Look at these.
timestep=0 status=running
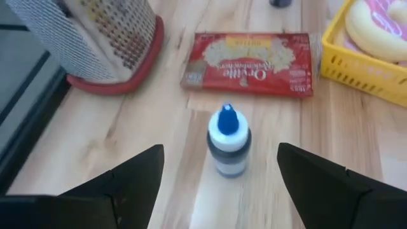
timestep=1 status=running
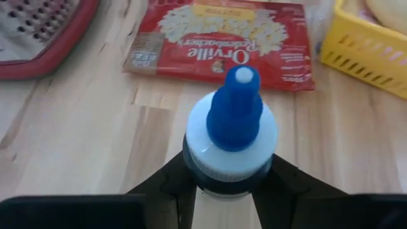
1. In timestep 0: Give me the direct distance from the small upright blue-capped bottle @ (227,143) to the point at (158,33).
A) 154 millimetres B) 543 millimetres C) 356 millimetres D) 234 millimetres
D
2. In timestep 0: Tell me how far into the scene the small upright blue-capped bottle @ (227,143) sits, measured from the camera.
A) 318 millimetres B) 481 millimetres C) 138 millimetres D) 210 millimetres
C
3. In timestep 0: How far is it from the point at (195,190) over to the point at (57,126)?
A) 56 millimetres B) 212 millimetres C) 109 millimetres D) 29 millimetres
B
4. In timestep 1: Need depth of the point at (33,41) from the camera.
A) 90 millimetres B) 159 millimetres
B
